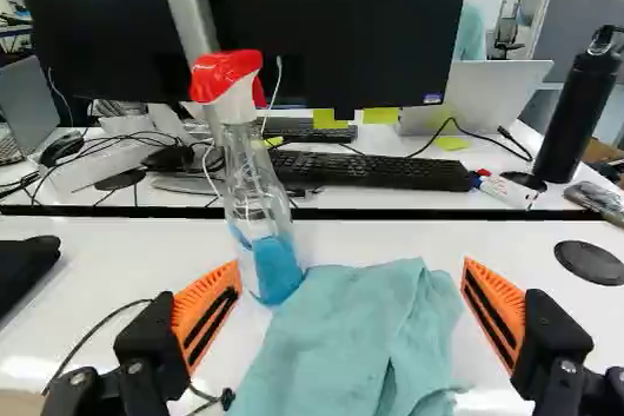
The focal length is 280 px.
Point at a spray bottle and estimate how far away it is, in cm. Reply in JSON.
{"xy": [225, 85], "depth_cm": 21.7}
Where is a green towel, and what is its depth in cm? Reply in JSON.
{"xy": [343, 397], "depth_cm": 22.5}
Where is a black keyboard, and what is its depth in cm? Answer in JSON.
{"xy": [298, 167], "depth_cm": 56.5}
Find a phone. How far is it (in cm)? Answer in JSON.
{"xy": [617, 209], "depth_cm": 48.0}
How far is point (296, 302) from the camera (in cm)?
31.5
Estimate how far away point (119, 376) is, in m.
0.099
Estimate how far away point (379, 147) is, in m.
0.731
